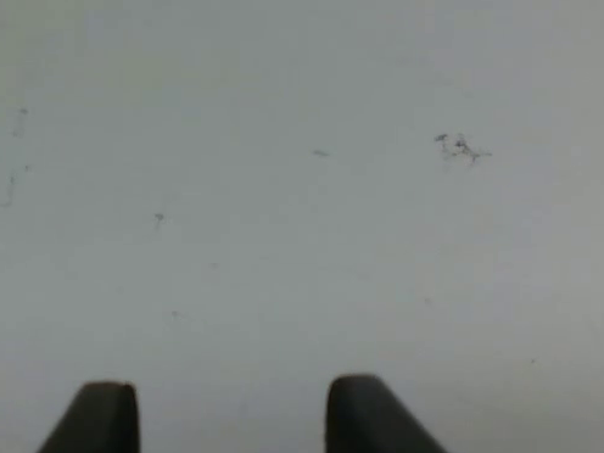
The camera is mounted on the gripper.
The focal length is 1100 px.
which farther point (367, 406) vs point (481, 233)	point (481, 233)
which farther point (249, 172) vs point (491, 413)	point (249, 172)
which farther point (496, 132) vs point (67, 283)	point (496, 132)
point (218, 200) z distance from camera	12.3 inches
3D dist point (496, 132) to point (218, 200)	3.6 inches
